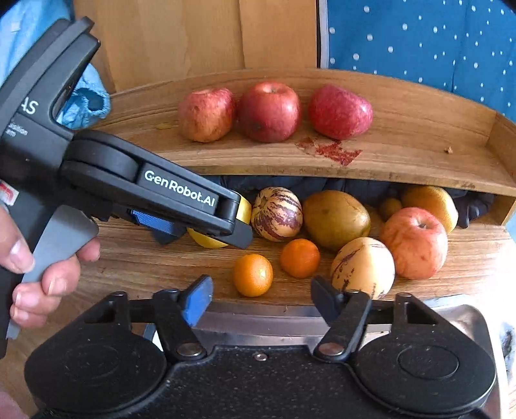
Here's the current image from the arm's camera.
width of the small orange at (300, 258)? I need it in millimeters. 34 mm
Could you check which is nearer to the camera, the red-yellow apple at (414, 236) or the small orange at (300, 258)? The red-yellow apple
